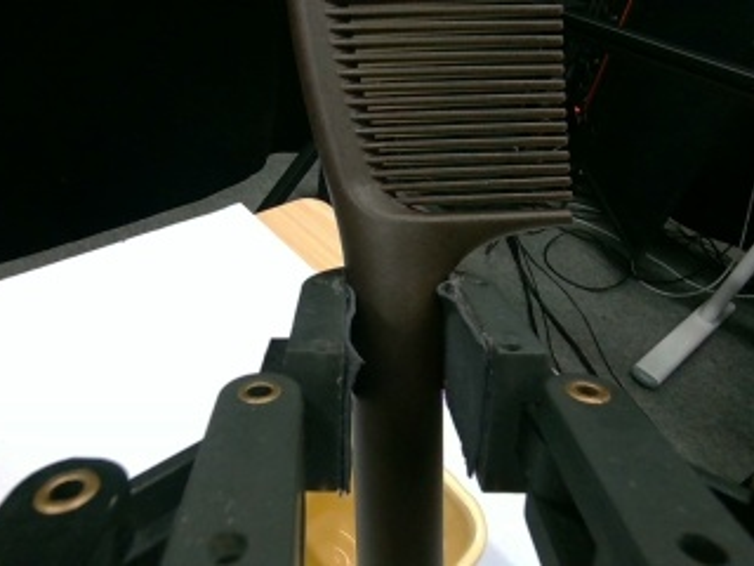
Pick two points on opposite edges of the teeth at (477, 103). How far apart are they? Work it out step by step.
Physical span: about 4.0 cm
Endpoints: (352, 109), (563, 99)
Apparent span = sqrt((563 - 352)^2 + (109 - 99)^2) = 211 px
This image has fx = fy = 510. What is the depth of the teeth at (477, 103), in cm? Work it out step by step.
Depth = focal length * physical span / apparent span = 510 * 4.0 / 211 = 9.7 cm
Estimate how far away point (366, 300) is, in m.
0.097
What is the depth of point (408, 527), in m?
0.104
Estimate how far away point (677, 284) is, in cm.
156.6
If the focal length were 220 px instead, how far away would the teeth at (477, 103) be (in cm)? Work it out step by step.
Depth = focal length * physical span / apparent span = 220 * 4.0 / 211 = 4.2 cm
